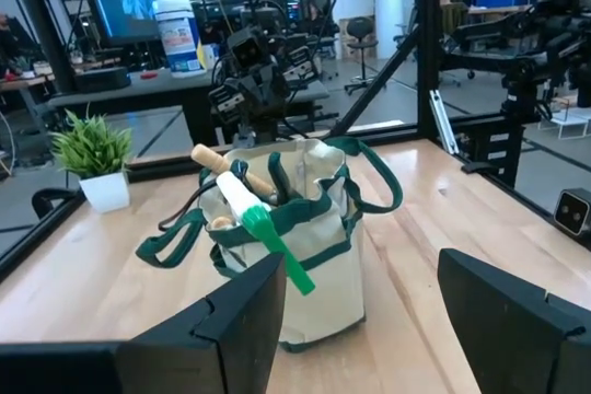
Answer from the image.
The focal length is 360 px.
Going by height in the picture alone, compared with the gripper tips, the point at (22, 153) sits higher.
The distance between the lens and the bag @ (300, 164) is 0.398 metres.
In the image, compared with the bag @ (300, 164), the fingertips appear lower.
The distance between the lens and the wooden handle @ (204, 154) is 0.334 metres.
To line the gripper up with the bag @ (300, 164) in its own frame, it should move 0.041 metres to the left and 0.043 metres down.
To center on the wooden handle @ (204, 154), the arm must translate left.
